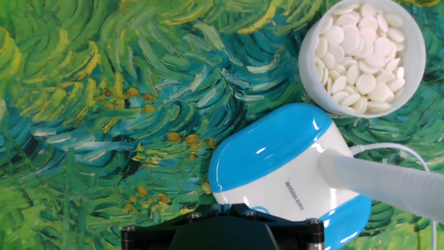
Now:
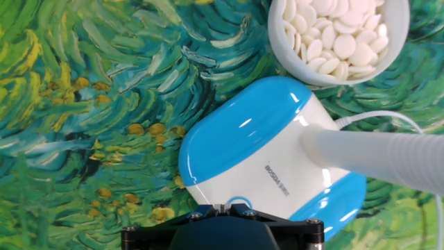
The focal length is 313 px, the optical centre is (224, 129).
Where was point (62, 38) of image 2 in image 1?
[119, 51]
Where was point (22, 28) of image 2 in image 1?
[86, 40]
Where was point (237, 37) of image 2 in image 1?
[270, 65]
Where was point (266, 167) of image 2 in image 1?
[286, 182]
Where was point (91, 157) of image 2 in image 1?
[133, 158]
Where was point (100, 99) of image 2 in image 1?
[146, 108]
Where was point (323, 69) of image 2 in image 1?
[345, 101]
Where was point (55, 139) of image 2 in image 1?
[103, 139]
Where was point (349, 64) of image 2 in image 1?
[368, 100]
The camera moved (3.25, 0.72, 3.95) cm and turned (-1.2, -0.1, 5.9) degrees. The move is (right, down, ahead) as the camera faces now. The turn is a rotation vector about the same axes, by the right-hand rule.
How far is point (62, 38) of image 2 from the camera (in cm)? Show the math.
Match in image 1: (119, 51)
Lens distortion: small
With the camera's turn undone = (119, 51) rotated by (1.2, 0.1, -5.9) degrees = (111, 55)
Shift in x = 111 − 62 = 49 px
Pixels from centre = 111 − 224 = -113 px
Depth = (focal length × move right − pixels from centre × move ahead) ÷ shift = (313 × 3.25 − (-113) × 3.95) ÷ 49 = (1017.25 − (-446.35)) ÷ 49 = 1463.6 ÷ 49 = 29.9 cm
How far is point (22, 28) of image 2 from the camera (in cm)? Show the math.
Match in image 1: (86, 40)
Lens distortion: small
With the camera's turn undone = (86, 40) rotated by (1.2, 0.1, -5.9) degrees = (77, 48)
Shift in x = 77 − 22 = 55 px
Pixels from centre = 77 − 224 = -147 px
Depth = (focal length × move right − pixels from centre × move ahead) ÷ shift = (313 × 3.25 − (-147) × 3.95) ÷ 55 = (1017.25 − (-580.65)) ÷ 55 = 1597.9 ÷ 55 = 29.1 cm
